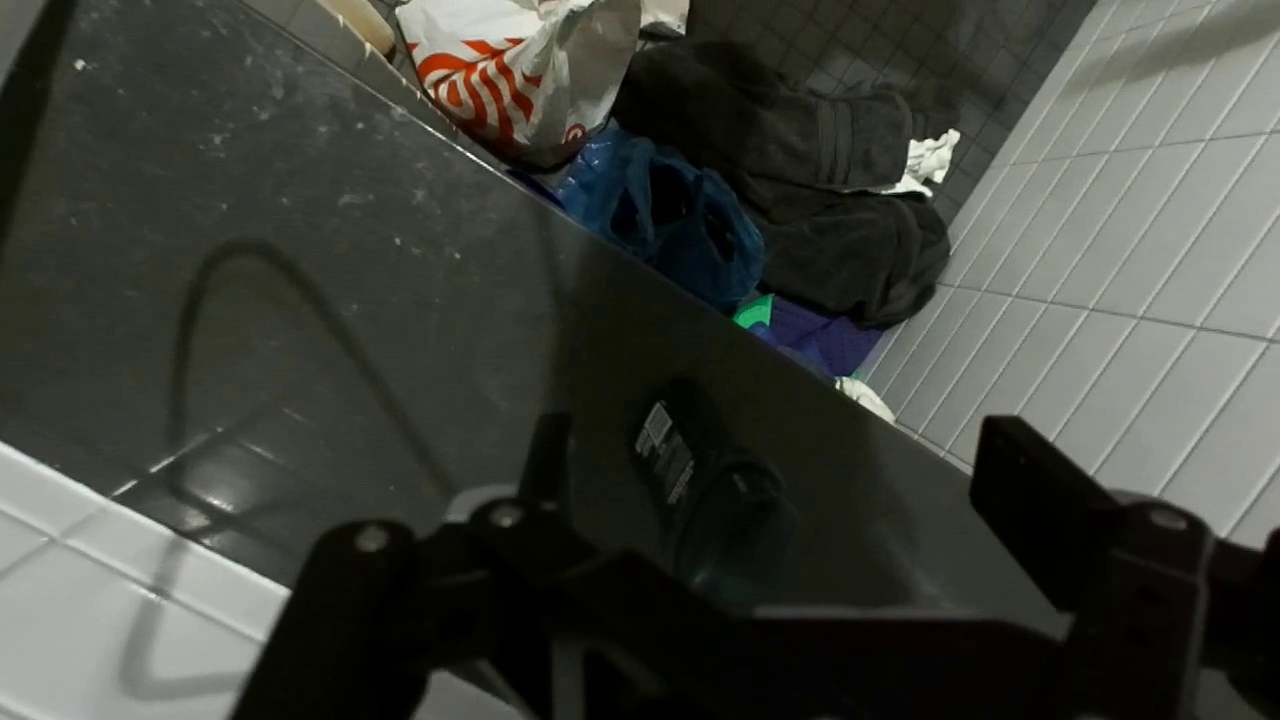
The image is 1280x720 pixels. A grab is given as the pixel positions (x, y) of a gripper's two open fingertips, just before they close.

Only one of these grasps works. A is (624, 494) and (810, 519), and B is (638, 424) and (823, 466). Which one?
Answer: A

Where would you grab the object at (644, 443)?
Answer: [[631, 561], [807, 456]]

